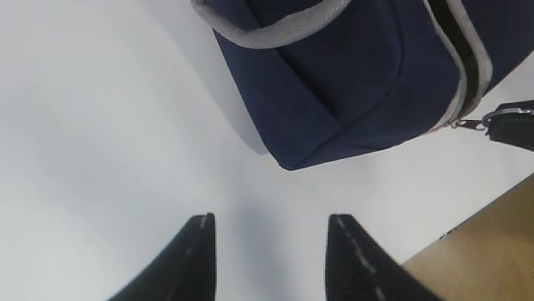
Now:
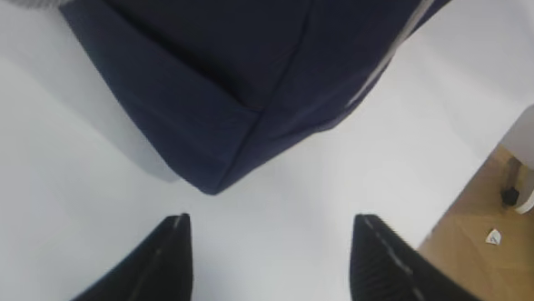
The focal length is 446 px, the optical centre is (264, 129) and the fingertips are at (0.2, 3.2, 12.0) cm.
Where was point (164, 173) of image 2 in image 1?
[258, 146]
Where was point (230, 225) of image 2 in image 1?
[293, 193]
